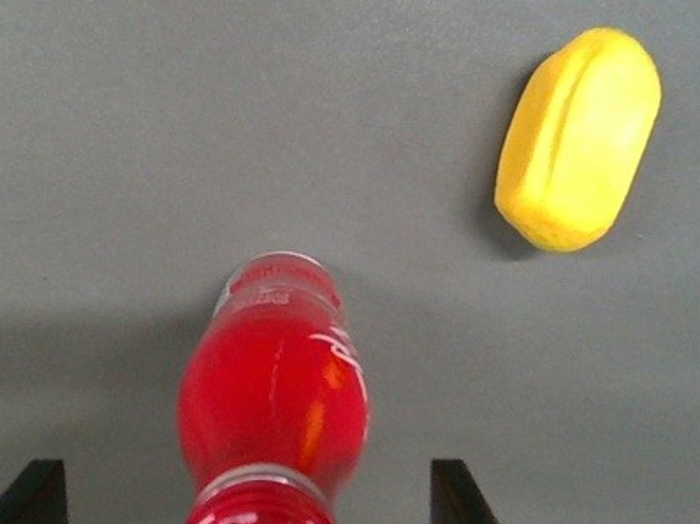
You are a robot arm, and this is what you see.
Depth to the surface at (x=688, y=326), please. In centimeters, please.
About 31 cm from the camera.
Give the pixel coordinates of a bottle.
(x=273, y=422)
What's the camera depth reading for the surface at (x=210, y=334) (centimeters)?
I'd estimate 19 cm.
